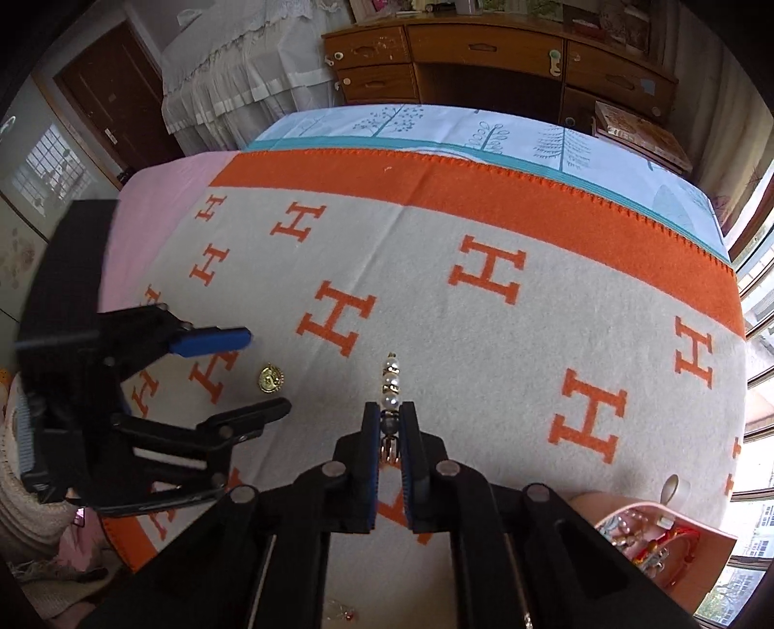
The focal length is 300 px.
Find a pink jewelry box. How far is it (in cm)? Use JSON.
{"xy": [608, 503], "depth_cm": 9.2}
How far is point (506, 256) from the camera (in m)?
0.186
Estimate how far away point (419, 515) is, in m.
0.067
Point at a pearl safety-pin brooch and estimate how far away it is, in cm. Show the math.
Location: (391, 383)
Opposite edges: (390, 352), (390, 463)
Size in pixels = 463 - 352 = 111 px
Actual size: about 5.1 cm
Distance from the camera = focal length * actual size / size in pixels = 300 * 5.1 / 111 = 13.8 cm
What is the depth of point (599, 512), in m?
0.086
